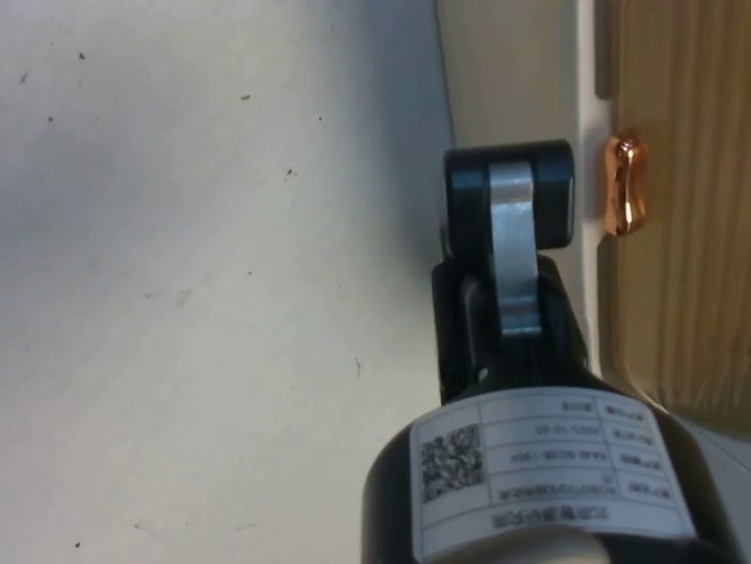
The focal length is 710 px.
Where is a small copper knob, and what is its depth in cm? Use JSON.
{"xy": [624, 149], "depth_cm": 26.9}
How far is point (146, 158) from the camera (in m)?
0.333
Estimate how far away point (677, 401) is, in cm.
34.1
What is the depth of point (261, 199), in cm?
37.0
